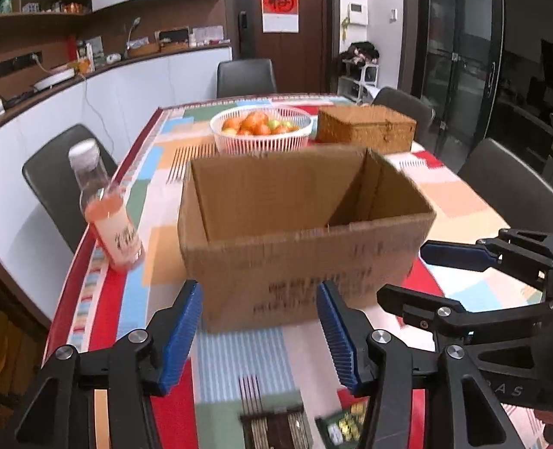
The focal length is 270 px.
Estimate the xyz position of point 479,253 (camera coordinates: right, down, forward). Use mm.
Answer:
(136, 20, 139)

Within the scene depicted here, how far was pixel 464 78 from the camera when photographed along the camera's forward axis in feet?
3.835

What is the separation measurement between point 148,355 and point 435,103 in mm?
2105

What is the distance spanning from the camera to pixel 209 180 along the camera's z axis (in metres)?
0.311

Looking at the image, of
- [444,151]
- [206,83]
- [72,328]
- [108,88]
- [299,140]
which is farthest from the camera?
[206,83]

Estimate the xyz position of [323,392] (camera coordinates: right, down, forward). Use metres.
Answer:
(0.052, 0.176, 0.236)

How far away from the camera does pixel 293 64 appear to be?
85.62 inches

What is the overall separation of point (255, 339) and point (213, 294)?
0.097 meters

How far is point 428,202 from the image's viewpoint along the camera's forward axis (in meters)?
0.231

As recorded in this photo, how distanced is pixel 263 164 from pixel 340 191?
11.7 centimetres

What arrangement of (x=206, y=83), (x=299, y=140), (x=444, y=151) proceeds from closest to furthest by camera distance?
(x=299, y=140) → (x=444, y=151) → (x=206, y=83)

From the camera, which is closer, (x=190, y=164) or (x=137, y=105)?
(x=190, y=164)

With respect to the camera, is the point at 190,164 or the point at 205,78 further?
the point at 205,78

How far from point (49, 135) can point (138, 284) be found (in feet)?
3.384

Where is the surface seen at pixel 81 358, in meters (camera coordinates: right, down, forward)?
(-0.065, 0.047, 0.064)

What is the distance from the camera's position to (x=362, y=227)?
0.206 m

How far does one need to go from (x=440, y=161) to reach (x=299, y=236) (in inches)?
25.85

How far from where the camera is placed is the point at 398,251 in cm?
23.8

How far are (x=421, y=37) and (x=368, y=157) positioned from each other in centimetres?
190.2

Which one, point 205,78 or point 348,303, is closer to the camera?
point 348,303

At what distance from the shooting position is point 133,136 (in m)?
1.823

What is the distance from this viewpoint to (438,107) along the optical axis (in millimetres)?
1508

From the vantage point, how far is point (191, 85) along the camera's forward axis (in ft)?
5.586
